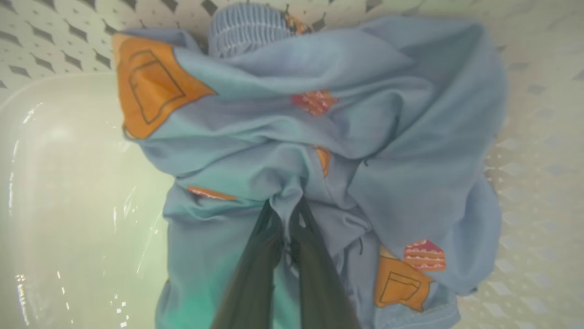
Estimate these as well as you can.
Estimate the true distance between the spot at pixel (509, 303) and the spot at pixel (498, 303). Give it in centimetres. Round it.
1 cm
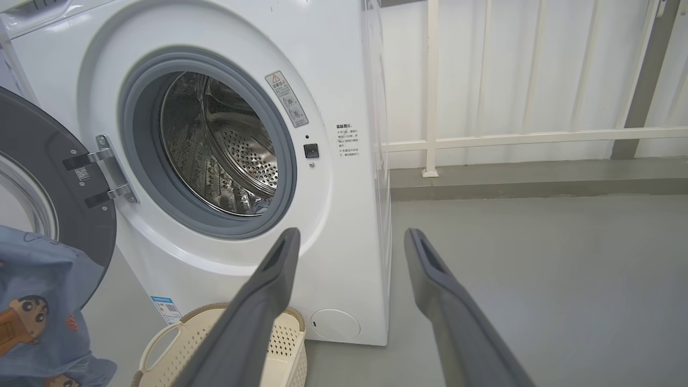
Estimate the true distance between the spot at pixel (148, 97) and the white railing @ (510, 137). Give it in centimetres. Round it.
116 cm
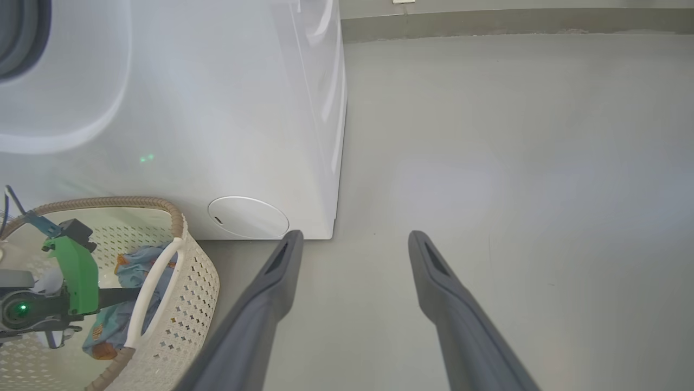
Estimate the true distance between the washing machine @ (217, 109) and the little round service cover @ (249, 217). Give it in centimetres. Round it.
16 cm
